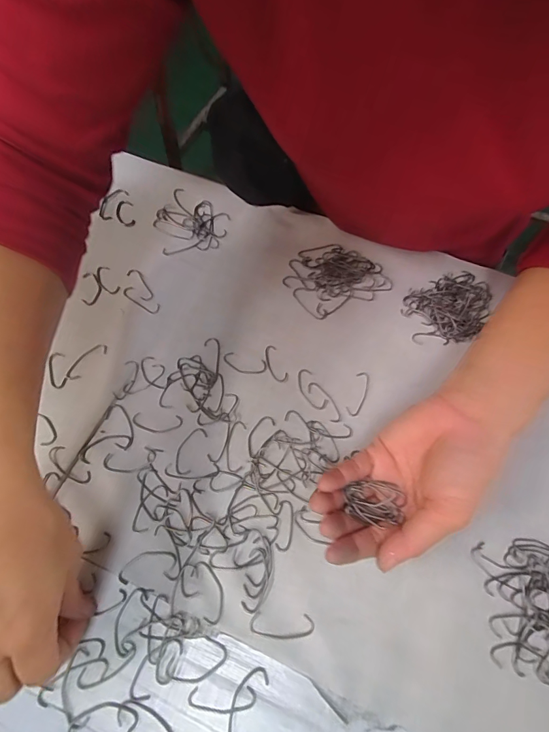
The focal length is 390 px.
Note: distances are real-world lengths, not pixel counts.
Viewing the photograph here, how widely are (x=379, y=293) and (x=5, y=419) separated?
0.315 metres

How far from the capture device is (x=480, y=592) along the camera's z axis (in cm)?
26.6

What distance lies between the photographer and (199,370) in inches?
13.07

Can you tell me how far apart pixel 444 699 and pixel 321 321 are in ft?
0.930

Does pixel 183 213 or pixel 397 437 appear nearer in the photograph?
pixel 397 437

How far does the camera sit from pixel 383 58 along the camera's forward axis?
0.187 metres

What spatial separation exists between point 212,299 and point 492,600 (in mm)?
322

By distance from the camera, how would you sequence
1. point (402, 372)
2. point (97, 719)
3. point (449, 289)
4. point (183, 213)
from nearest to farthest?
point (97, 719) < point (402, 372) < point (449, 289) < point (183, 213)

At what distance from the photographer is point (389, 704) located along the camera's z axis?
0.238 m

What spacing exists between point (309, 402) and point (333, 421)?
0.083ft

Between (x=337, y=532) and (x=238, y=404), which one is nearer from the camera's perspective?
(x=337, y=532)

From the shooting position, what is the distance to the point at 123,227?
1.333 ft

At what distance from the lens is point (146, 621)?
0.251m

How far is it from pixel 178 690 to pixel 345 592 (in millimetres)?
119

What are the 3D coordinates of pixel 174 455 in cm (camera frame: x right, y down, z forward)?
(-7.7, 6.9, 29.8)

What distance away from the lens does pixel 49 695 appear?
23.2cm

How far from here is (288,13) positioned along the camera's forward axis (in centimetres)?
18.7

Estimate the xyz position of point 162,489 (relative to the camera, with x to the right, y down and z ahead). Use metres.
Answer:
(-0.083, 0.092, 0.286)

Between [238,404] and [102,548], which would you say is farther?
[238,404]

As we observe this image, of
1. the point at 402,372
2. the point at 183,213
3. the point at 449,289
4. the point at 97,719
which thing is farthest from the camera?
the point at 183,213

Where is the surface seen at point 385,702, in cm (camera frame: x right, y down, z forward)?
(6.9, 20.8, 23.8)

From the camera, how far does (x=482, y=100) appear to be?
0.598 feet

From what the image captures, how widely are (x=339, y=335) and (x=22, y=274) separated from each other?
24.6 cm
